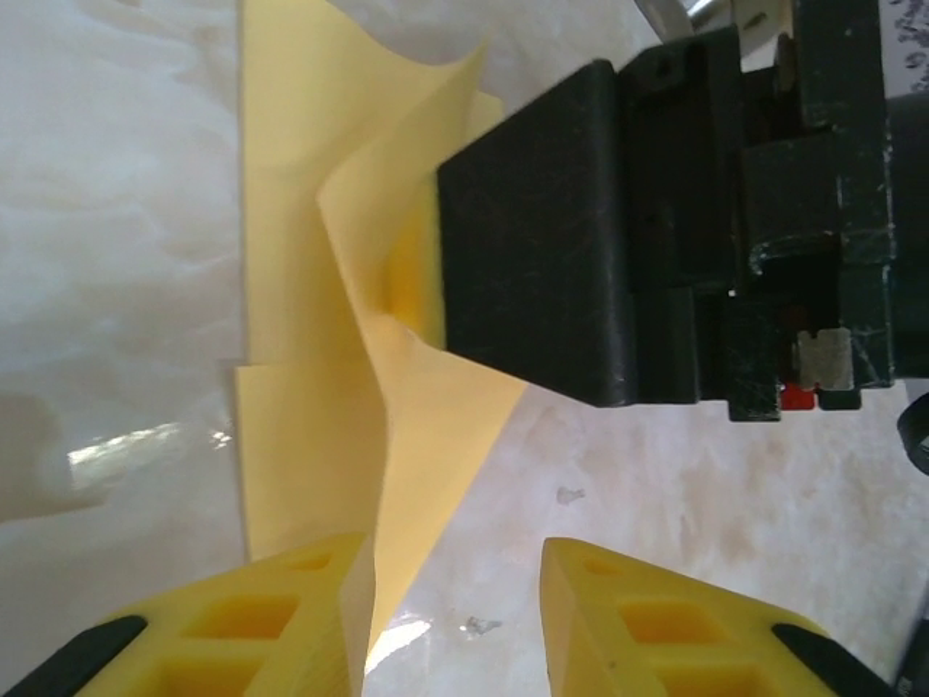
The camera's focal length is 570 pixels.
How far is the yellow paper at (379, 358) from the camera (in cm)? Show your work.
True size: about 16.6 cm
Opposite edges: (375, 635), (385, 50)
Size in pixels = sqrt((385 - 375)^2 + (635 - 50)^2) = 585 px
Depth = focal length * true size / size in pixels = 570 * 16.6 / 585 = 16.2 cm
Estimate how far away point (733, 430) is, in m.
0.28
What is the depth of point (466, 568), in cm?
16.3
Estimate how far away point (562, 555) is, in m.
0.08
